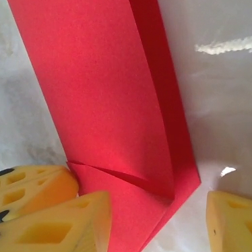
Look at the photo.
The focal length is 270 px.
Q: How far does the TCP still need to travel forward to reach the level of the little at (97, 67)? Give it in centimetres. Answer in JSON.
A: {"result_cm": 3.2}
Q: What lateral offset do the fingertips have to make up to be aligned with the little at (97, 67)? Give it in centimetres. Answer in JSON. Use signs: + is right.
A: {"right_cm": -2.4}
